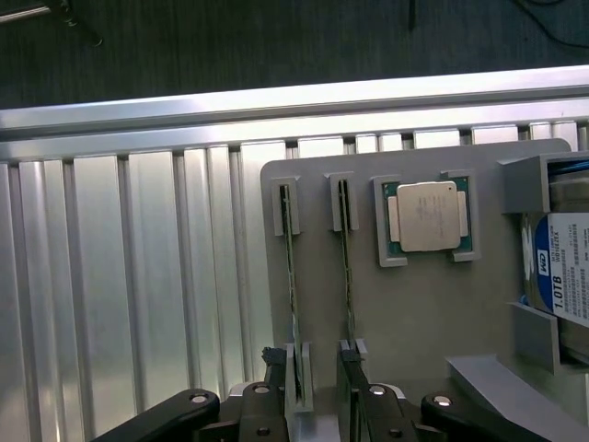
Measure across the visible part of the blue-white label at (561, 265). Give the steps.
Real size: about 5.8 cm
Endpoints: (561, 214), (561, 317)
Apparent size = 317 - 214 = 103 px
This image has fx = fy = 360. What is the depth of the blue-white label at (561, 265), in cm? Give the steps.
Depth = focal length * real size / apparent size = 360 * 5.8 / 103 = 20.3 cm
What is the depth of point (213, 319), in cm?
25.4
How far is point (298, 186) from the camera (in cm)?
24.3
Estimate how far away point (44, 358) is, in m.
0.258
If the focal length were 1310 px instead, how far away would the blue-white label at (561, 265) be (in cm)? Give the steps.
Depth = focal length * real size / apparent size = 1310 * 5.8 / 103 = 73.8 cm
